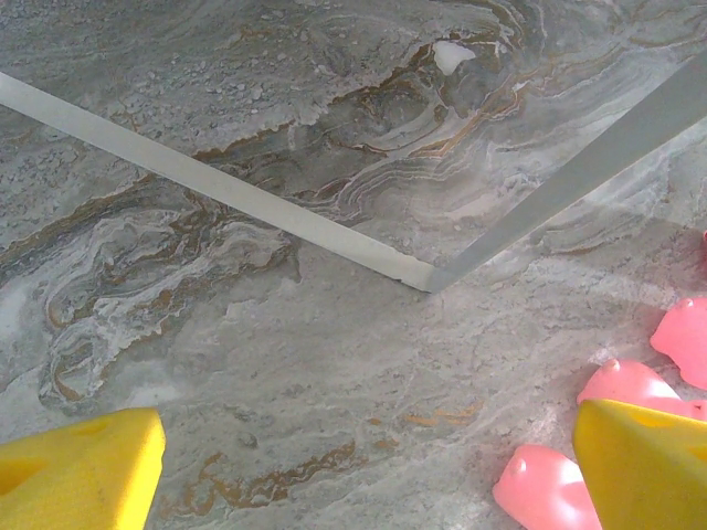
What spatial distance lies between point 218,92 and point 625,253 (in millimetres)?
200

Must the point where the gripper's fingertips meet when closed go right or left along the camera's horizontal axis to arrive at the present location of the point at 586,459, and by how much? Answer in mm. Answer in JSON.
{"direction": "right", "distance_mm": 46}

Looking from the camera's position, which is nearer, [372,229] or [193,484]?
[193,484]

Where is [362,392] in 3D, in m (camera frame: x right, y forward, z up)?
(0.002, 0.169, -0.049)

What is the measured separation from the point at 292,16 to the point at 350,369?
166 mm

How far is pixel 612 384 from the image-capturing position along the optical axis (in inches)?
6.40

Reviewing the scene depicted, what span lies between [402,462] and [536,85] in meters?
0.188

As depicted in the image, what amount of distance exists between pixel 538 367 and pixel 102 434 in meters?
0.161

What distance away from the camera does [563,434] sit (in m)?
0.176

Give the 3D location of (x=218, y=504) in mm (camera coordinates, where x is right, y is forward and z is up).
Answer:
(-50, 152, -85)

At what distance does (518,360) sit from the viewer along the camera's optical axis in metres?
0.181

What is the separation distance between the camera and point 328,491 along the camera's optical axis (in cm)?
15.8

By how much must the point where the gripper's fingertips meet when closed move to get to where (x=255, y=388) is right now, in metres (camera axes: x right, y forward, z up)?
(-0.040, 0.070, -0.011)

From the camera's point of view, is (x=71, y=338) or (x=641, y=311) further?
(x=641, y=311)

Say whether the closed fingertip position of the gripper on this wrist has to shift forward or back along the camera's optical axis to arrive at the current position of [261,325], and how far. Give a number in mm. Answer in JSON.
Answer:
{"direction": "forward", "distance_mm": 76}

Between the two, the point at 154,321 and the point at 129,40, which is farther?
the point at 129,40

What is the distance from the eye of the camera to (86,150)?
17.5cm

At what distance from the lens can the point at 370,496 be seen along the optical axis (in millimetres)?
160

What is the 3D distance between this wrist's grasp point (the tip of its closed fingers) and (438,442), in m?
0.088

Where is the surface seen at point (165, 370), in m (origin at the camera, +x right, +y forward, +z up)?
(-0.072, 0.160, -0.039)

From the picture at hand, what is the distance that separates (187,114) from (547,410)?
0.645 ft

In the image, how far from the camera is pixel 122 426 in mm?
80

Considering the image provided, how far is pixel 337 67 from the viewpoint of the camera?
202 millimetres

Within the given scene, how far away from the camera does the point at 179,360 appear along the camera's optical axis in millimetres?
162

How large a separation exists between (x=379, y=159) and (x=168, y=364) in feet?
0.396
